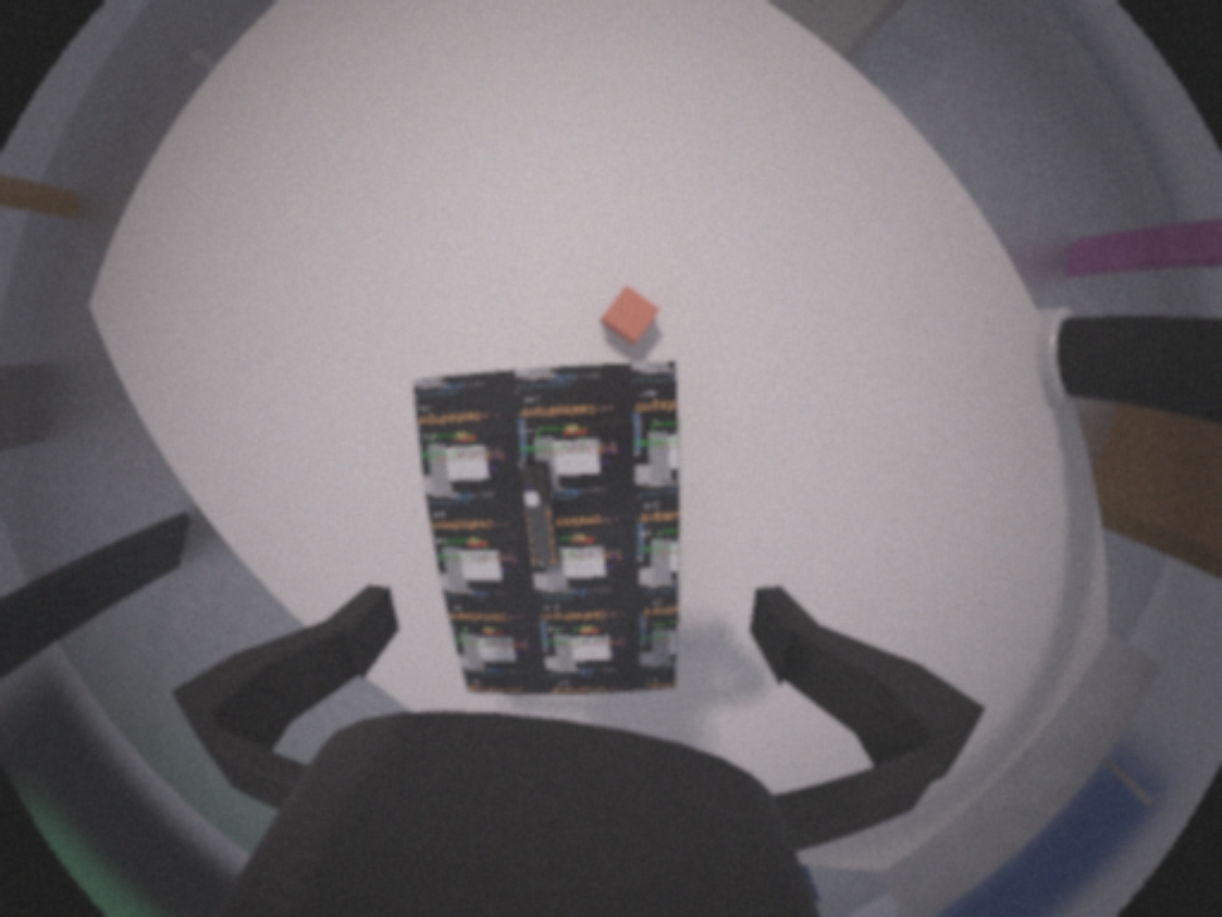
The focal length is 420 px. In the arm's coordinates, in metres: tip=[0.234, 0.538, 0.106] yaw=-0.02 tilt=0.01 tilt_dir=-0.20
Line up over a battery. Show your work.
Battery: pixel (538, 512)
Where the gripper would land: (579, 514)
Offset right in the image ~ -0.018 m
Offset up in the image ~ 0.007 m
Image right, in the arm's axes = (cos(yaw), sin(yaw)) = (cos(-0.02), sin(-0.02)) = (1.000, -0.020)
Image up, in the arm's axes = (-sin(yaw), cos(yaw)) = (0.020, 1.000)
Move = offset right * image right + offset up * image up = -0.018 * (1.000, -0.020) + 0.007 * (0.020, 1.000) = (-0.018, 0.007) m
New position = tip + move = (0.234, 0.538) + (-0.018, 0.007) = (0.216, 0.545) m
Distance to move = sqrt((-0.018)**2 + 0.007**2) = 0.019 m
Lined up already (within 0.02 m)? 0.019 < 0.02, so yes
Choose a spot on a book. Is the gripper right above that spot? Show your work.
Book: pixel (600, 524)
Where the gripper would land: (579, 514)
Offset right in the image ~ 0.010 m
Offset up in the image ~ -0.005 m
Image right, in the arm's axes = (cos(yaw), sin(yaw)) = (cos(-0.02), sin(-0.02)) = (1.000, -0.020)
Image up, in the arm's axes = (-sin(yaw), cos(yaw)) = (0.020, 1.000)
Move = offset right * image right + offset up * image up = 0.010 * (1.000, -0.020) + (-0.005) * (0.020, 1.000) = (0.010, -0.005) m
New position = tip + move = (0.234, 0.538) + (0.010, -0.005) = (0.244, 0.533) m
Distance to move = sqrt(0.010**2 + (-0.005)**2) = 0.011 m
Lined up (within 0.02 m)? 0.011 < 0.02, so yes
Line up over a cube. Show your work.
Cube: pixel (628, 314)
Where the gripper would land: (579, 514)
Offset right in the image ~ 0.025 m
Offset up in the image ~ 0.099 m
Image right, in the arm's axes = (cos(yaw), sin(yaw)) = (cos(-0.02), sin(-0.02)) = (1.000, -0.020)
Image up, in the arm's axes = (-sin(yaw), cos(yaw)) = (0.020, 1.000)
Move = offset right * image right + offset up * image up = 0.025 * (1.000, -0.020) + 0.099 * (0.020, 1.000) = (0.027, 0.099) m
New position = tip + move = (0.234, 0.538) + (0.027, 0.099) = (0.261, 0.637) m
Distance to move = sqrt(0.027**2 + 0.099**2) = 0.103 m
Lined up already (within 0.02 m)? 0.103 >= 0.02, so no
